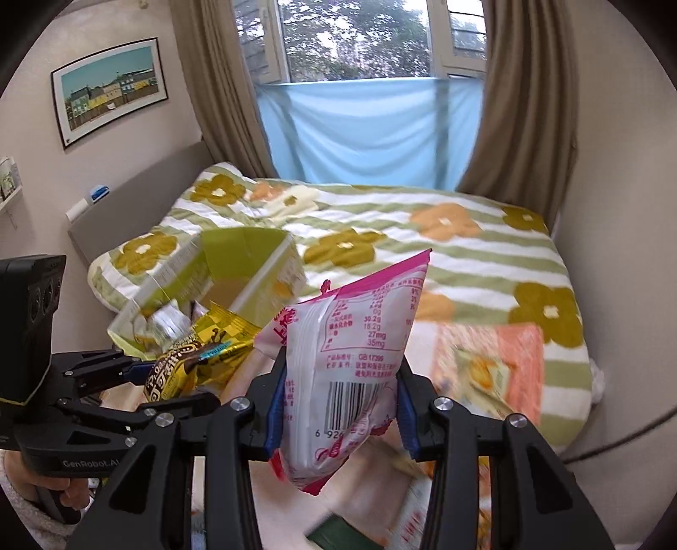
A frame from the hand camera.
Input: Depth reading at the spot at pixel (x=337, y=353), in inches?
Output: 3.7 inches, roughly.
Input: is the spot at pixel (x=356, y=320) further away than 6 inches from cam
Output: no
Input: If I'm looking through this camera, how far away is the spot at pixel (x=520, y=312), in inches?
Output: The spot at pixel (x=520, y=312) sits about 23.5 inches away.
